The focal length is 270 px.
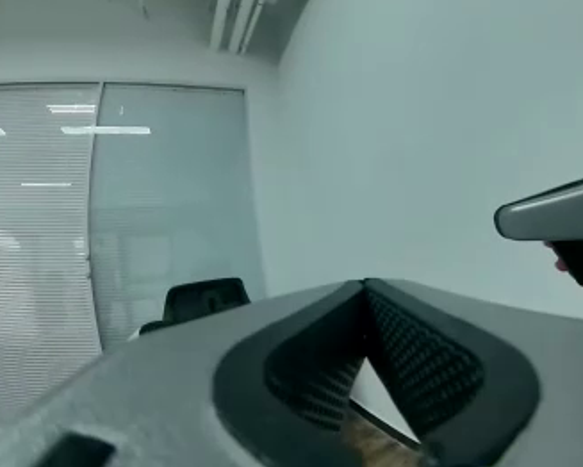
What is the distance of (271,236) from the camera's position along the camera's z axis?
216.5cm

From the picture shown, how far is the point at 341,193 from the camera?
1381 mm

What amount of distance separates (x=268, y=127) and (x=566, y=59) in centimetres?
215.3

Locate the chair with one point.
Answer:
(202, 302)

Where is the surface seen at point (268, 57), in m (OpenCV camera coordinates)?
(-0.293, -1.672, 2.271)

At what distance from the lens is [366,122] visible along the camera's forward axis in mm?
1101

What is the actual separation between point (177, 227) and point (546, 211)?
6.884 feet

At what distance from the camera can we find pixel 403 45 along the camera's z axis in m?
0.79

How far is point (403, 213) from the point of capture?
96.1 centimetres

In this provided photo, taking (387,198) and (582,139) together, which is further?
(387,198)

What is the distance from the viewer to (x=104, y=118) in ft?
5.98

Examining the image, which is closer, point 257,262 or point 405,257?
point 405,257

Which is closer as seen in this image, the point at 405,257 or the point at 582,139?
the point at 582,139

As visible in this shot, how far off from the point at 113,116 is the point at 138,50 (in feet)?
2.11

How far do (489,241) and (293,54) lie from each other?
202.4cm

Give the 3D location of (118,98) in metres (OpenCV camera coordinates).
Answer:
(-1.424, -0.959, 1.853)

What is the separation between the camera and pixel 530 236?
150 millimetres

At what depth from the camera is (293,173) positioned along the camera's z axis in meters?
2.02
